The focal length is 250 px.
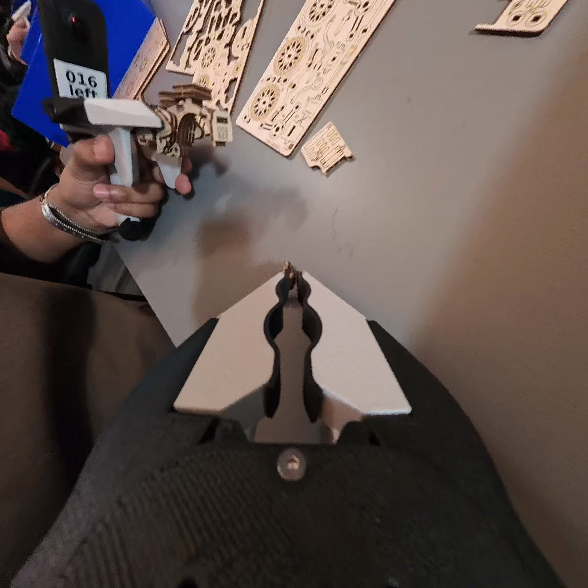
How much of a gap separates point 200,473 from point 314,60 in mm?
268

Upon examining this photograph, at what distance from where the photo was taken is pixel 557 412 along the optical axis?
98 mm

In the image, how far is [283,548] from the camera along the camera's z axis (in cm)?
4.0

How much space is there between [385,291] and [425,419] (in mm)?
88

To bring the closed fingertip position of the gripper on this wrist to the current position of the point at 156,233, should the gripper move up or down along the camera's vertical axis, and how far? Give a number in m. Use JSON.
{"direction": "up", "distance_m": 0.058}

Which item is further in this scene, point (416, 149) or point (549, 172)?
point (416, 149)

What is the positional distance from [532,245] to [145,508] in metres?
0.160

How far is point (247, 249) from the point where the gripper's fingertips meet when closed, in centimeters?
7.1

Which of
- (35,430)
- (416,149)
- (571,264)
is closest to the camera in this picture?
(571,264)

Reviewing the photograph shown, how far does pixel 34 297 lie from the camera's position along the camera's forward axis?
0.262m

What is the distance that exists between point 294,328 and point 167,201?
0.236 m

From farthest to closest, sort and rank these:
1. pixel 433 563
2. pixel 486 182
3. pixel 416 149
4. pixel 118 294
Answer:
pixel 118 294, pixel 416 149, pixel 486 182, pixel 433 563

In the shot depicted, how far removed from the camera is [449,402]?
6.6 centimetres

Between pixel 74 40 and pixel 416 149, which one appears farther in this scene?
pixel 74 40

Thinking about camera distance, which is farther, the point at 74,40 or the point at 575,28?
the point at 74,40

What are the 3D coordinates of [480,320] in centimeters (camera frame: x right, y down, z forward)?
(8.7, 1.3, 11.5)

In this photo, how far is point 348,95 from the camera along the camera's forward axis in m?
0.175

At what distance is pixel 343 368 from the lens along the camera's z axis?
0.075 m

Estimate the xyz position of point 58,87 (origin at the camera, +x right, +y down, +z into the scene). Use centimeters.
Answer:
(-21.7, -19.1, 22.7)

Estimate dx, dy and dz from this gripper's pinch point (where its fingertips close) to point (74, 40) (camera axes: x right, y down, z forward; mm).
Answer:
(-193, -208, 64)

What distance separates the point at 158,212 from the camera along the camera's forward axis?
301 mm

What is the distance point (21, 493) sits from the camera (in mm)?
158

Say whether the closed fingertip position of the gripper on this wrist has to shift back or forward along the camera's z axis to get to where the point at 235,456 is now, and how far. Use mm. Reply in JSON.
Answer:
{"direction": "back", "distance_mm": 102}

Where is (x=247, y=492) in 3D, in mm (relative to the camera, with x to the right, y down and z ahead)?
(-9, 37, 46)

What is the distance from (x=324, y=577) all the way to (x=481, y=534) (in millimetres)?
27

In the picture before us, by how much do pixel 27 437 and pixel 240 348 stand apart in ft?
0.701

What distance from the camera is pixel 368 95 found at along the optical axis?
0.546 feet
